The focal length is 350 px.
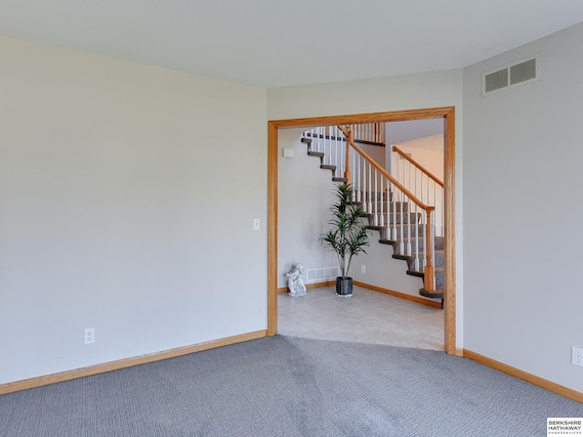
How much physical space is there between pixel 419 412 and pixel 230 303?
6.09 feet

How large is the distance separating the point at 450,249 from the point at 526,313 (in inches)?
28.8

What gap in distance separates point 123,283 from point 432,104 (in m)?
3.04

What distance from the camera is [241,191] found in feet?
11.1

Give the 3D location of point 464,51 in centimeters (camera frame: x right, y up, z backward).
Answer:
(133, 128, -266)

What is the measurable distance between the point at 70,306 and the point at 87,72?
1797mm

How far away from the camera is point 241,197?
11.1 feet

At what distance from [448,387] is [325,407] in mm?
941

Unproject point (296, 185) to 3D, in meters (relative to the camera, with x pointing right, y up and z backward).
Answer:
(0.08, 0.53, -5.56)

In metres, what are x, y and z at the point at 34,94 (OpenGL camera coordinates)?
(-1.85, 0.89, -2.51)

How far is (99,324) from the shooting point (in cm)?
273

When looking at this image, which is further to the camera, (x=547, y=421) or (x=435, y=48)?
(x=435, y=48)

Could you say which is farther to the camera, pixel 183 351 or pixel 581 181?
pixel 183 351

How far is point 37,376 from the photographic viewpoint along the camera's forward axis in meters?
2.51

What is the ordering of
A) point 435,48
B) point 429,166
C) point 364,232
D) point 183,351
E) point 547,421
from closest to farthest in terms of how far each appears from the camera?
1. point 547,421
2. point 435,48
3. point 183,351
4. point 364,232
5. point 429,166

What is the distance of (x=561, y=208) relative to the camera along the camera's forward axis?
2369 mm

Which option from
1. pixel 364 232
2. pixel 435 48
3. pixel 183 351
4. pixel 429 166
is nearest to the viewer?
pixel 435 48

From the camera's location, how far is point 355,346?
323cm

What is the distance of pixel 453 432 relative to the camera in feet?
6.43

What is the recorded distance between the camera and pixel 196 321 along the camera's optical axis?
3.15 metres

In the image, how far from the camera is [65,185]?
2.61 metres

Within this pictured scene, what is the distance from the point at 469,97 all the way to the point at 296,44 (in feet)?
5.14

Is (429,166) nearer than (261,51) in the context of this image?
No
